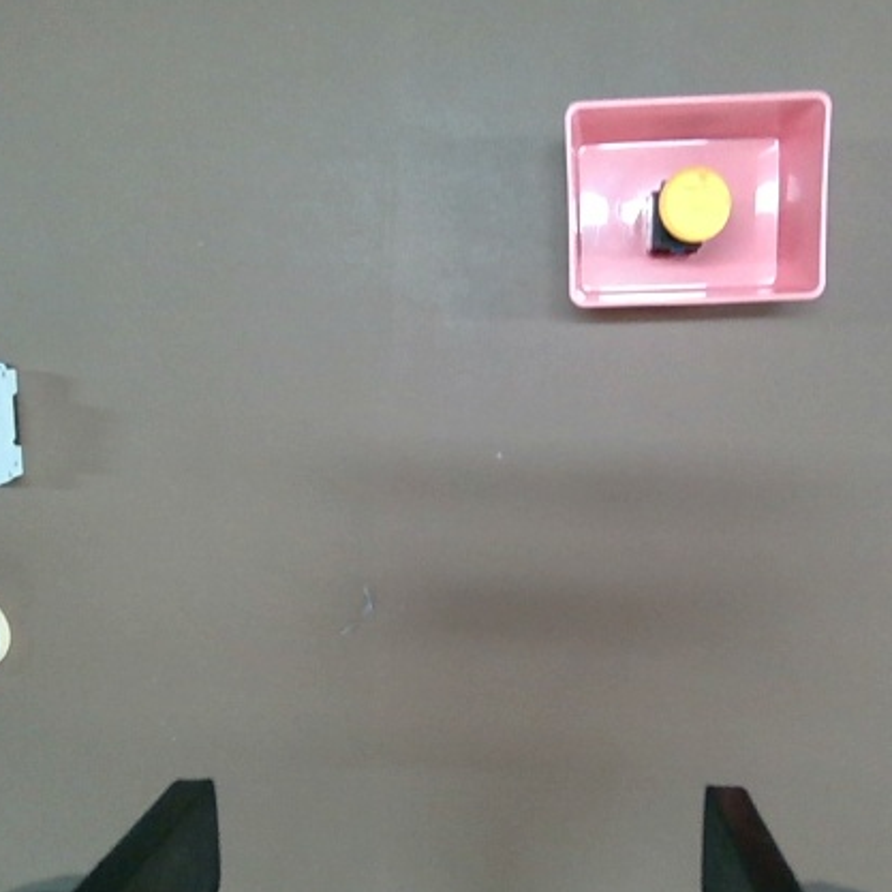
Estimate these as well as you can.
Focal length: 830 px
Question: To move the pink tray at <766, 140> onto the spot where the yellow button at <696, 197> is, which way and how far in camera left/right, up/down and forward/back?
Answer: left: 2.3 in, then down: 2.4 in, then back: 2.6 in

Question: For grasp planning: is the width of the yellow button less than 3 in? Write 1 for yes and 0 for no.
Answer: 1

